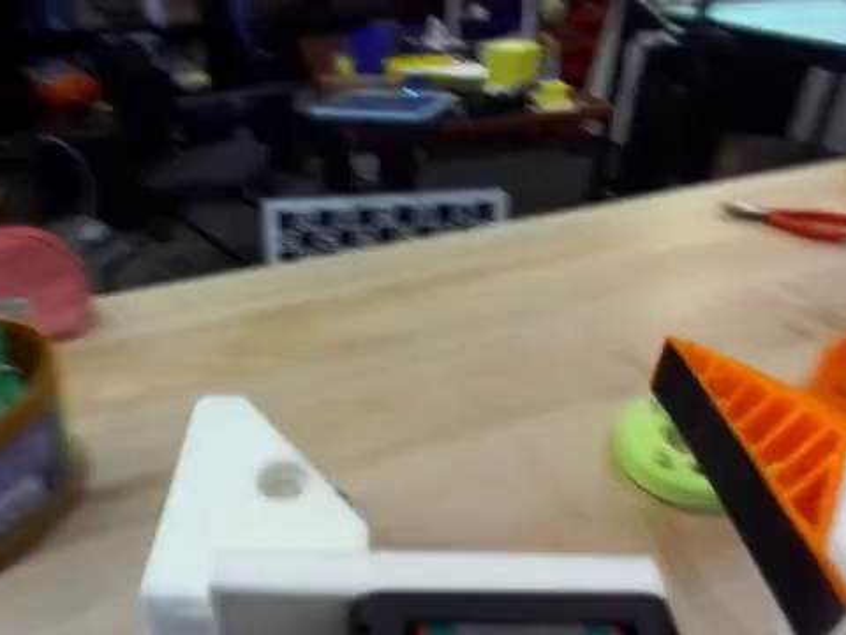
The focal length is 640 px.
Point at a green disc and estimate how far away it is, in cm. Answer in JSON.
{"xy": [658, 464], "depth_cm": 38.7}
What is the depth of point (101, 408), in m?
0.483
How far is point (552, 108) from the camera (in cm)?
159.6
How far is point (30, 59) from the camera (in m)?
3.408
